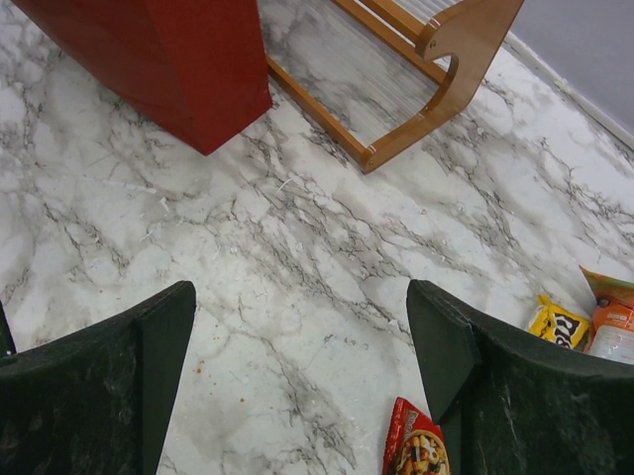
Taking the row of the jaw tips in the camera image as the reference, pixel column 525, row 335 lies below it.
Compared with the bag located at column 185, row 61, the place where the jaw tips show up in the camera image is lower.
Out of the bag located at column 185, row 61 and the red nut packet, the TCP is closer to the red nut packet.
